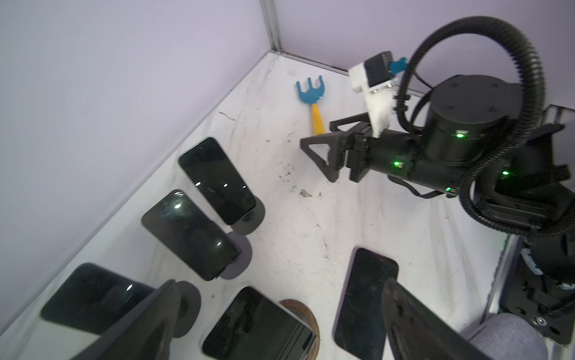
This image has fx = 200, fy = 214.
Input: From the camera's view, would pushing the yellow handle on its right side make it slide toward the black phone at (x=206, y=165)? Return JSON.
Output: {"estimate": "yes"}
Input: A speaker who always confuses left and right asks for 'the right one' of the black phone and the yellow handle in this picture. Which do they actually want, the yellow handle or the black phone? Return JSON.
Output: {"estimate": "the black phone"}
